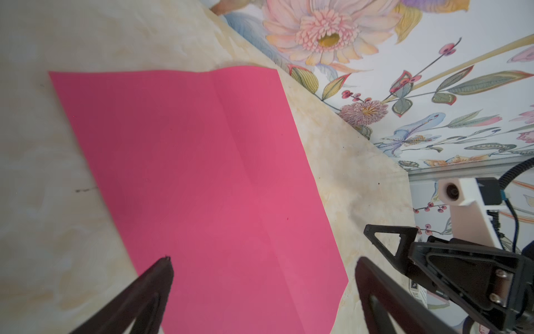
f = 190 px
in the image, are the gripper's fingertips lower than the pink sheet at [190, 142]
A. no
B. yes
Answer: B
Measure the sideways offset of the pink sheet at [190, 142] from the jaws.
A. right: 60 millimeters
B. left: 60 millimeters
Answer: B
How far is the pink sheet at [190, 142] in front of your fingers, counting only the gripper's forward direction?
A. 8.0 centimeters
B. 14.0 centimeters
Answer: A
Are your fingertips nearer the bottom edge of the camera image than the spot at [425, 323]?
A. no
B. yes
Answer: A
